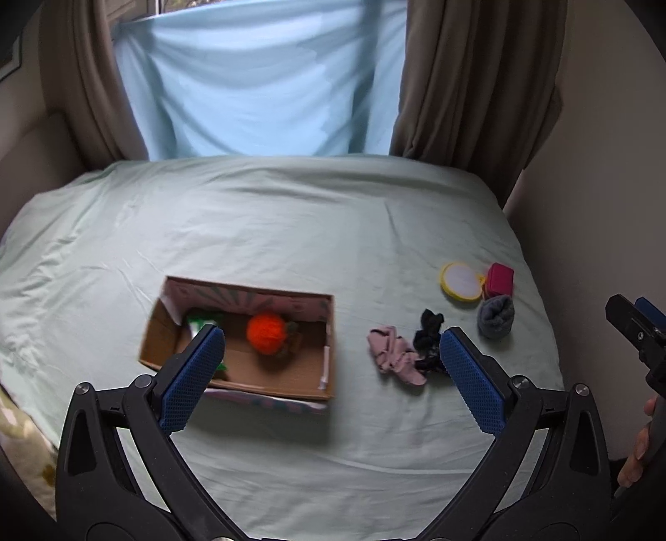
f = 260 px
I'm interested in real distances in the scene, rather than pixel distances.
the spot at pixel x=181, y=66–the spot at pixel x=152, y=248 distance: 696mm
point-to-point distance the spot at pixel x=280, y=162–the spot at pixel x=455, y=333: 827mm
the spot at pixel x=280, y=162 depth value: 808mm
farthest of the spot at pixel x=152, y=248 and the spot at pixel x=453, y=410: The spot at pixel x=152, y=248
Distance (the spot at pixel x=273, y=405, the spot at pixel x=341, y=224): 483mm
